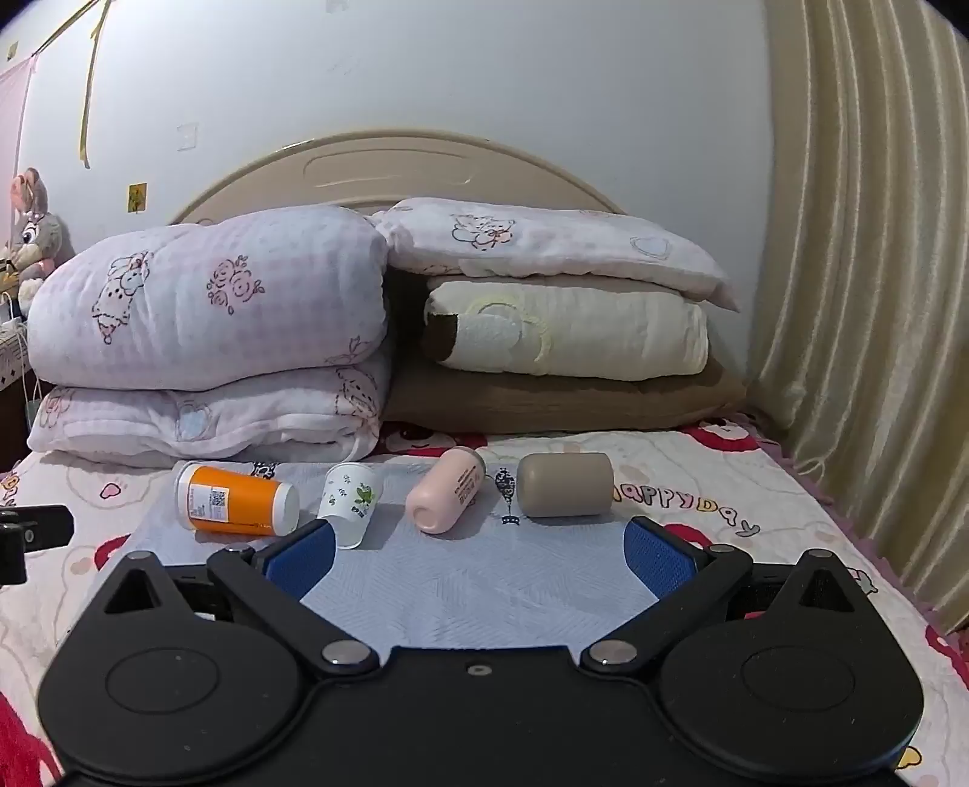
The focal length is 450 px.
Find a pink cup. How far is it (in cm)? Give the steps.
Position in the image: (446, 491)
Endpoints: (426, 473), (466, 507)
Apparent size = √((466 - 426)² + (507 - 473)²) = 52 px
Physical size ≈ 5.9 cm
Distance = focal length × physical size / apparent size = 450 × 5.9 / 52 = 51.1 cm
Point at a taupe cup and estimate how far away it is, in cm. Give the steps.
Position in the image: (567, 485)
Endpoints: (516, 487), (614, 483)
Apparent size = √((614 - 516)² + (487 - 483)²) = 98 px
Physical size ≈ 11.2 cm
Distance = focal length × physical size / apparent size = 450 × 11.2 / 98 = 51.4 cm
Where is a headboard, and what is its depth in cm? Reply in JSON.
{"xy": [388, 170], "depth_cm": 91.4}
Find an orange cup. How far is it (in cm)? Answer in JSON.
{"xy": [237, 500], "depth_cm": 42.3}
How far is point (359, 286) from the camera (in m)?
0.536
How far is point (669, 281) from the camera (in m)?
0.687
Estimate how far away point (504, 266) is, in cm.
65.5
